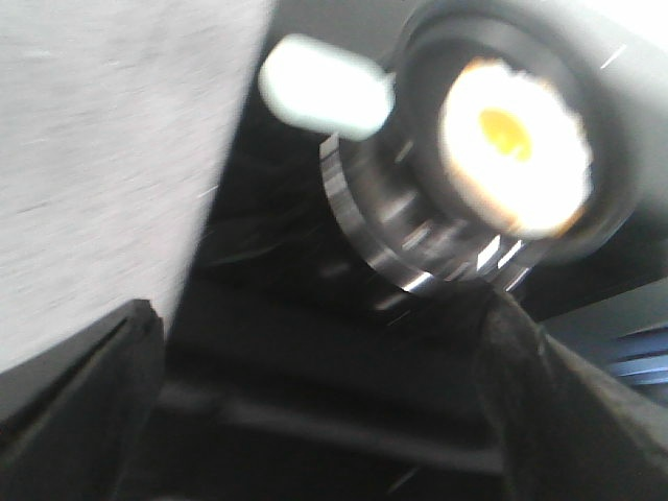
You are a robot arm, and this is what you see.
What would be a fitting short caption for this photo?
Fried egg in a small black pan
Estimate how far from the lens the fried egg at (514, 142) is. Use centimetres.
30 cm
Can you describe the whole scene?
A fried egg with a yellow yolk sits in a small round black pan on a dark, shiny surface, with a pale rounded object beside the pan. A light grey speckled surface fills the upper left, and dark gripper fingers reach in from the lower corners. The image is rather blurry.
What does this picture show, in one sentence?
A blurry view from a gripper shows a fried egg in a round black pan on a dark, glossy surface next to a pale grey one.
